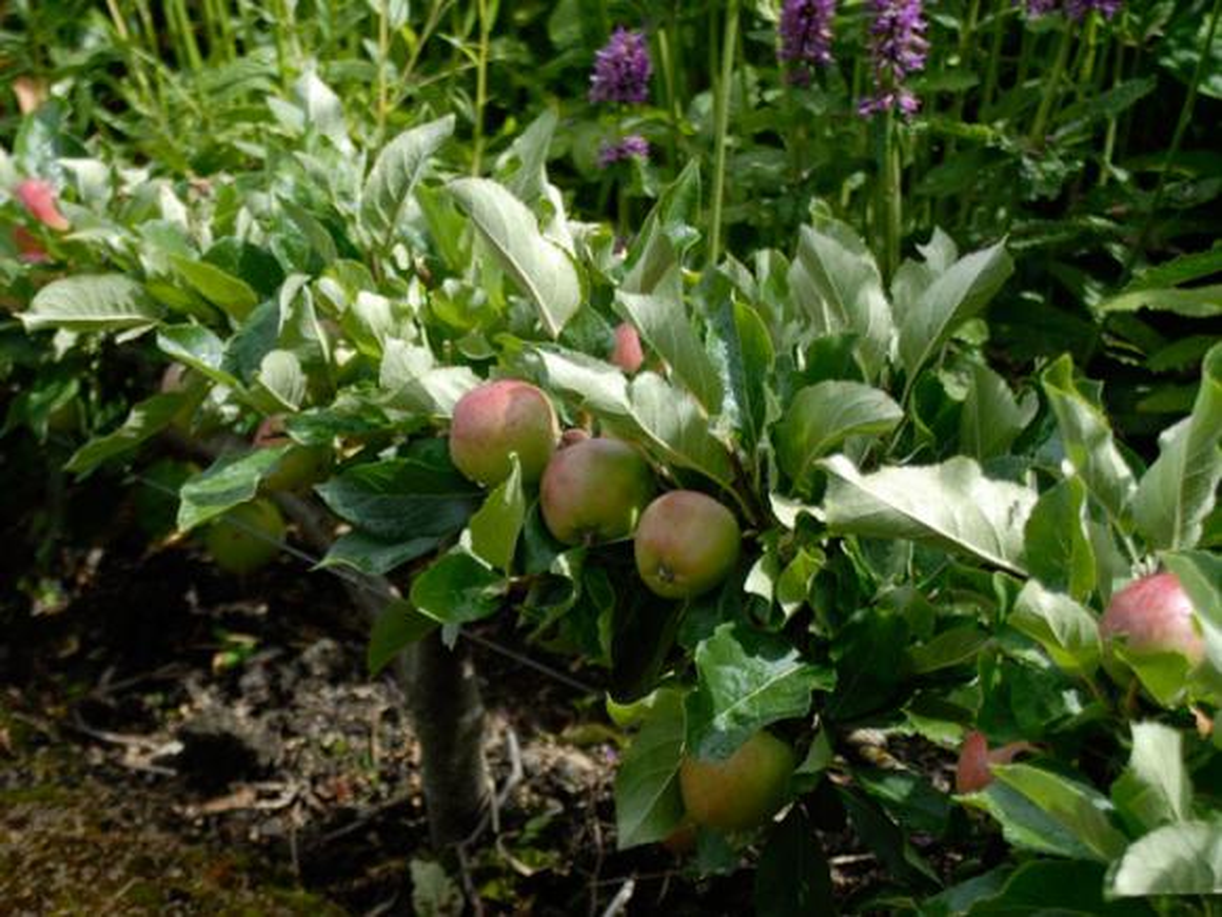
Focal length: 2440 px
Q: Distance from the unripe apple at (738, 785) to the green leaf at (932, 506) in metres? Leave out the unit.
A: 0.18
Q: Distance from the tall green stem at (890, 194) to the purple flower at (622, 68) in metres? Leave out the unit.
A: 0.21
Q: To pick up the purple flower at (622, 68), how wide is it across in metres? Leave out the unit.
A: 0.04
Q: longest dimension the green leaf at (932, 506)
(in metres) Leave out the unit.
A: 0.09
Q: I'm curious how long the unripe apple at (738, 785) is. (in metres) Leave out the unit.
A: 0.06
